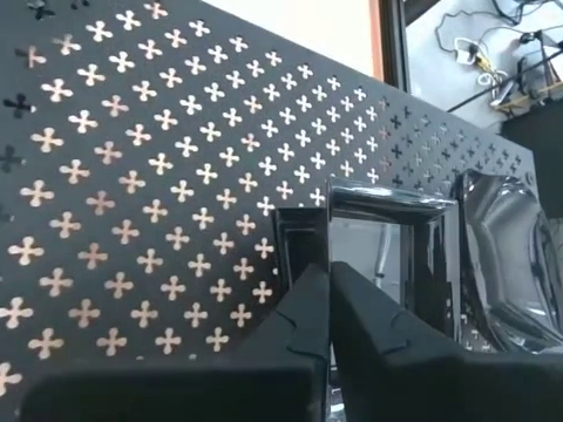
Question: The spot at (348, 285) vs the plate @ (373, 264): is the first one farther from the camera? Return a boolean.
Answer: False

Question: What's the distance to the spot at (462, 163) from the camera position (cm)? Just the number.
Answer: 21.6

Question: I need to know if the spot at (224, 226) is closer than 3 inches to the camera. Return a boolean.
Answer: False

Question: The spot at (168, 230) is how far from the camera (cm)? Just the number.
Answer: 12.1

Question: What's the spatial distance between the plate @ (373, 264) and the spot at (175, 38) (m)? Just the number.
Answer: 0.109

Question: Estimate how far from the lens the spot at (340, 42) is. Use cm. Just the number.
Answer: 38.3

